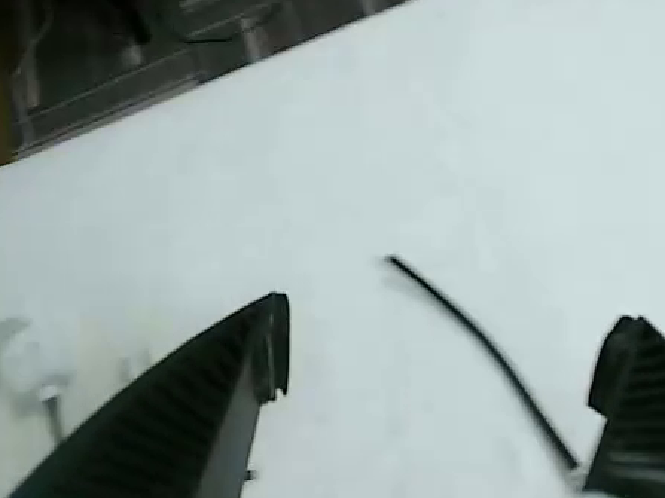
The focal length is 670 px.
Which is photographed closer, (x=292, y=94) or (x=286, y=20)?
(x=292, y=94)

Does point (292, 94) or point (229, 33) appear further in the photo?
point (229, 33)

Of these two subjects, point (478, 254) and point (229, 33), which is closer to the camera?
point (478, 254)

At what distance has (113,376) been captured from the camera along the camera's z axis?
359 millimetres

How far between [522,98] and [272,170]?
13.7 cm

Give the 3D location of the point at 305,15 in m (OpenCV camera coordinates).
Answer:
(-0.052, -0.456, 1.296)

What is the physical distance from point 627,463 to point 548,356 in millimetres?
229

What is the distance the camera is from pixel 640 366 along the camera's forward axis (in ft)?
0.355

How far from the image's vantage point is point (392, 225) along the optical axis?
346mm

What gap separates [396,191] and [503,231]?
0.057 meters

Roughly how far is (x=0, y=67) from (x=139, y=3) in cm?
31.2

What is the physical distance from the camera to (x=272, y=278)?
0.354m

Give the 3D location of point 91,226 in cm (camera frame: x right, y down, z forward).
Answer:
(-14.1, -1.3, 39.2)

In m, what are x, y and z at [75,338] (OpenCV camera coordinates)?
(-0.142, 0.049, 0.372)

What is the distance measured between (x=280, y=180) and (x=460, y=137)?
9.9 centimetres

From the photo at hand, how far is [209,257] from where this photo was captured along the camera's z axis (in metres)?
0.366

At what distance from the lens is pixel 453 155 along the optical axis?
13.70 inches

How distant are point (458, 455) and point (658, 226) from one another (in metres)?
0.138

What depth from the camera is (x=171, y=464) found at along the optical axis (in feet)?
0.290

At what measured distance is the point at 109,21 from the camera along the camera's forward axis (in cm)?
140.3

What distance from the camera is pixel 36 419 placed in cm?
36.1
